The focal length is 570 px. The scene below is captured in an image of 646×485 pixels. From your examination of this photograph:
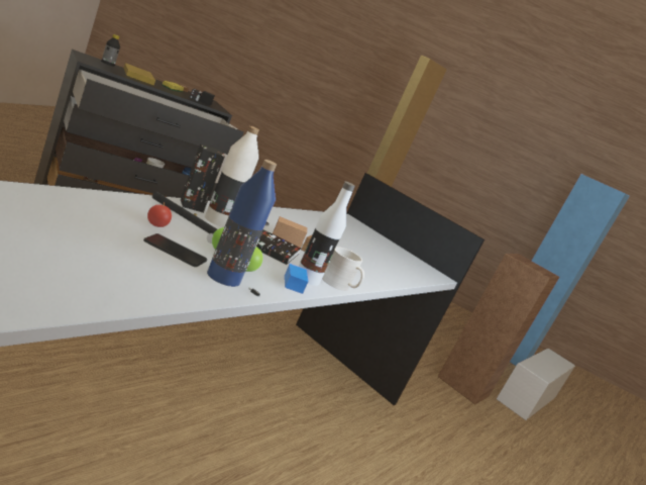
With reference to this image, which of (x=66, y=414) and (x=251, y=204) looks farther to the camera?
(x=66, y=414)

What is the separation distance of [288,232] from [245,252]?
1.606 ft

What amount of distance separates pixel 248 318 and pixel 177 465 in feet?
3.442

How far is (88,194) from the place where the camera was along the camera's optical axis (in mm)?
1535

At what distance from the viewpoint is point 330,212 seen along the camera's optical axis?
1.558m

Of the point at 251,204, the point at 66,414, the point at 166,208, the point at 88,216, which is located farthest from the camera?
the point at 66,414

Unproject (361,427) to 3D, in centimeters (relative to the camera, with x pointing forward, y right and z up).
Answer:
(219.6, 15.0, -71.4)

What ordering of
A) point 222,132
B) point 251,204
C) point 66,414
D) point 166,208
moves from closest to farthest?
1. point 251,204
2. point 166,208
3. point 66,414
4. point 222,132

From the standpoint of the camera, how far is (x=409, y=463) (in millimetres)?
2112

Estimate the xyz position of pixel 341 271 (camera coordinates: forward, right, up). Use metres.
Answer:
(1.643, 0.054, -0.083)

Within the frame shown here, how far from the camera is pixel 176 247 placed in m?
1.435

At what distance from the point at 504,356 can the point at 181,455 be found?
1.652 metres

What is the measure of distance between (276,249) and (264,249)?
3.8 cm

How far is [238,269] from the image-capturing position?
1362 millimetres

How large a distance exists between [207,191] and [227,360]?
2.577 ft

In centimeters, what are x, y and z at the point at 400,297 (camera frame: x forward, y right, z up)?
(244.2, 33.1, -23.6)

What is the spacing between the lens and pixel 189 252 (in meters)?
1.440

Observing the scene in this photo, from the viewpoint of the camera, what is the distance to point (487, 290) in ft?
9.063

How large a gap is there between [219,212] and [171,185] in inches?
43.54

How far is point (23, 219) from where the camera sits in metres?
1.249

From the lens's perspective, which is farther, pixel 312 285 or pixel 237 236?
pixel 312 285

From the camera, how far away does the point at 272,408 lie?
2.069 metres

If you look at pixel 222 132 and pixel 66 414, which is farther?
pixel 222 132
